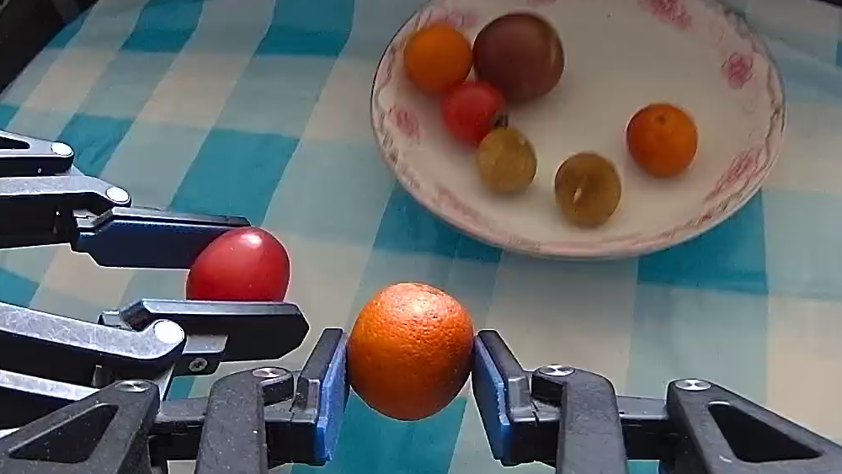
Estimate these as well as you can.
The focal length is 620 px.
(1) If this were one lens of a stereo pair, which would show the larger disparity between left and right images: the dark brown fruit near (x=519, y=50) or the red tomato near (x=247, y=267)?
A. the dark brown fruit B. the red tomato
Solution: B.
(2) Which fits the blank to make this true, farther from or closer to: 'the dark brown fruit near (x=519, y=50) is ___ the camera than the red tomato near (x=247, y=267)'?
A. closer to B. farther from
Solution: B.
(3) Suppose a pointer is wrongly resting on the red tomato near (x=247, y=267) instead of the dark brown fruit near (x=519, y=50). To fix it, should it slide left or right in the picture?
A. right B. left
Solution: A.
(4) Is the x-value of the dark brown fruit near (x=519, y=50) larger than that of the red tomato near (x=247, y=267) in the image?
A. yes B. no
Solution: A.
